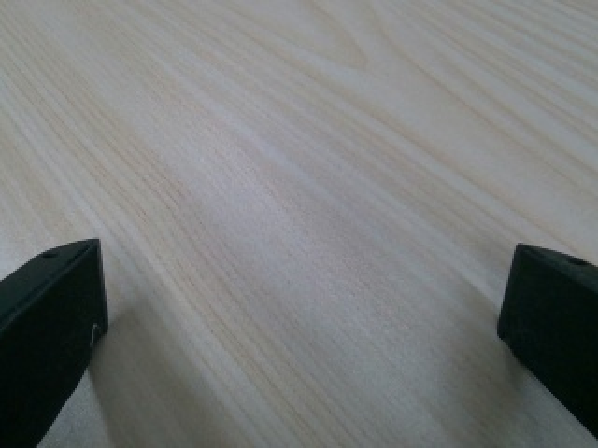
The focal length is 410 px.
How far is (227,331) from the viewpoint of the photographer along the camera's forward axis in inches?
3.74

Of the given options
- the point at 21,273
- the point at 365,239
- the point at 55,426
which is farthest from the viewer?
the point at 365,239

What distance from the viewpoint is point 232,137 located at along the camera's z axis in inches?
4.78

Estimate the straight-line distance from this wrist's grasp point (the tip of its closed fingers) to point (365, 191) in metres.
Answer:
0.026

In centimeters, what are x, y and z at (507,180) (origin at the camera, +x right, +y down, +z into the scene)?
(5.9, -1.3, 12.2)

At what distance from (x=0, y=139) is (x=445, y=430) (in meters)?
0.143

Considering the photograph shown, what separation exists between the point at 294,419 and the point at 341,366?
1.5cm

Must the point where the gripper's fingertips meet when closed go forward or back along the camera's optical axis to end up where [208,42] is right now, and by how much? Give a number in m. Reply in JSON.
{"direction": "forward", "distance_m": 0.027}

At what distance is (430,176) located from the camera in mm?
120

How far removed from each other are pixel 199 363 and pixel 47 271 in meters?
0.043

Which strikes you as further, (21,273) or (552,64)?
(552,64)

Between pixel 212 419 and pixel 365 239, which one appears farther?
pixel 365 239

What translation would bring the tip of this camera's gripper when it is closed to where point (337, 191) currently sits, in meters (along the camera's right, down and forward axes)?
(0.012, -0.016, 0.003)

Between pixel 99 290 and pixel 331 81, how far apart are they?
97 millimetres

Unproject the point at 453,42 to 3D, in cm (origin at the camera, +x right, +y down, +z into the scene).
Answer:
(5.4, -6.4, 14.8)

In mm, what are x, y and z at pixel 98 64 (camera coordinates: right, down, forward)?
(-68, -54, 131)

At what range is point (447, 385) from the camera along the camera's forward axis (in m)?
0.094

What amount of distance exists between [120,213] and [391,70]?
99 mm

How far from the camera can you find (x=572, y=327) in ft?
0.238

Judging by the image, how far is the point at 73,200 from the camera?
0.108 metres

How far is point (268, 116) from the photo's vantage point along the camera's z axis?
126 millimetres

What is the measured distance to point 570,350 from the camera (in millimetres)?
74

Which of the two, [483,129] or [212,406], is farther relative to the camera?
[483,129]

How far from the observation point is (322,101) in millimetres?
130

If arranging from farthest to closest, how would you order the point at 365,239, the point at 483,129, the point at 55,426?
1. the point at 483,129
2. the point at 365,239
3. the point at 55,426

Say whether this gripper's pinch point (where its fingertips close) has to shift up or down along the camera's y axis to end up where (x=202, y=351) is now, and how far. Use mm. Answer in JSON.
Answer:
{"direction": "down", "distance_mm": 23}

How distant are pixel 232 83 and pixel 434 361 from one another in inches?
3.95
